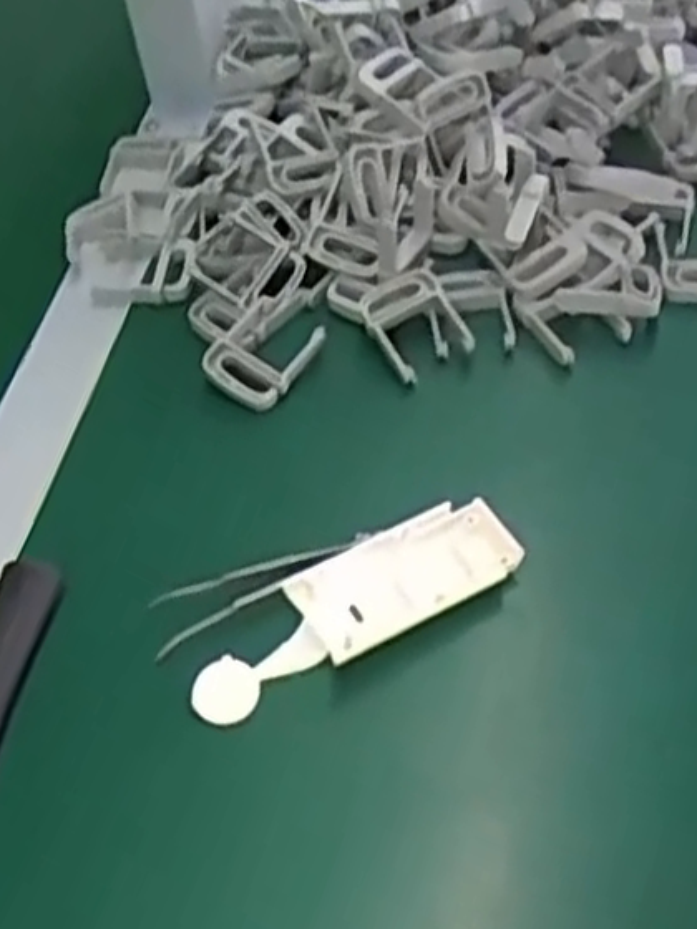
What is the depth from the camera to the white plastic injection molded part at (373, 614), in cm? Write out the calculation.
Edge pixels: (190, 692), (505, 524)
True size across the view ≈ 13.6 cm
Size in pixels = √((505 - 190)² + (692 - 524)²) = 357 px
Focal length ≈ 1140 px
Distance = focal length · true size / size in pixels = 1140 · 13.6 / 357 = 43.4 cm
